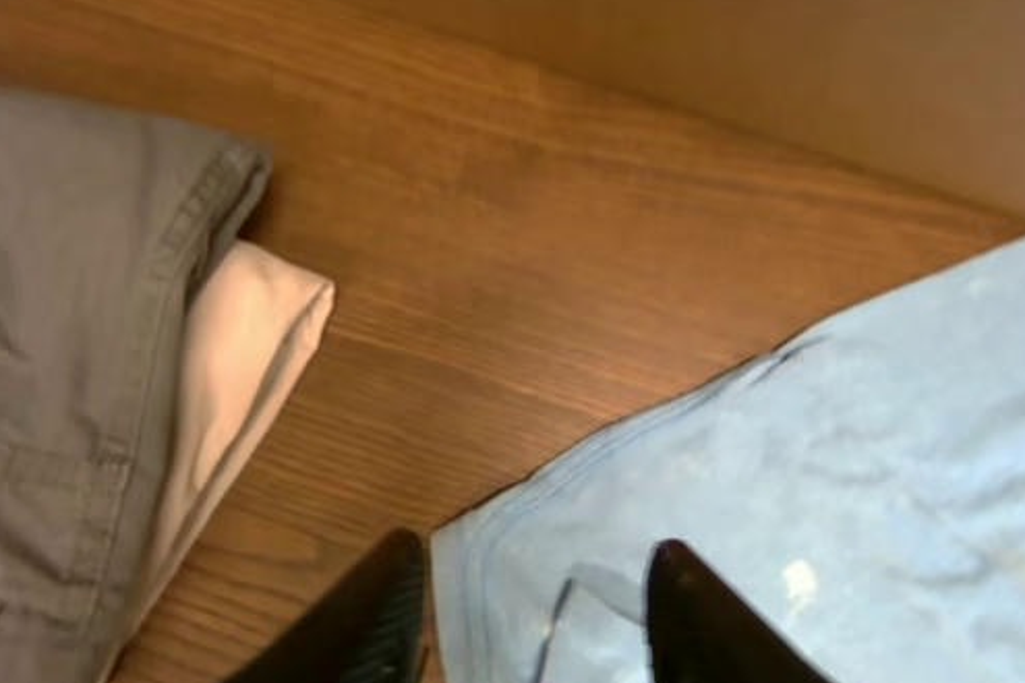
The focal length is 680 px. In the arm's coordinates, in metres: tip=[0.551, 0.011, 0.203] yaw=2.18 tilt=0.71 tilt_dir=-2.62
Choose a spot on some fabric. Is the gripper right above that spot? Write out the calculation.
Fabric: at (926, 479)
Going straight down, the gripper lands at: (500, 517)
Error right in the picture ≈ 0.197 m
Error up in the picture ≈ 0.018 m
Picture right, in the arm's axes = (cos(yaw), sin(yaw)) = (cos(2.18), sin(2.18)) = (-0.572, 0.820)
Picture up, in the arm's axes = (-sin(yaw), cos(yaw)) = (-0.820, -0.572)
Move = error right × picture right + error up × picture up = 0.197 × (-0.572, 0.820) + 0.018 × (-0.820, -0.572) = (-0.127, 0.151) m
New position = tip + move = (0.551, 0.011) + (-0.127, 0.151) = (0.424, 0.162) m
Distance to move = √((-0.127)² + 0.151²) = 0.197 m
Lined up (within 0.02 m)? 0.197 ≥ 0.02, so no
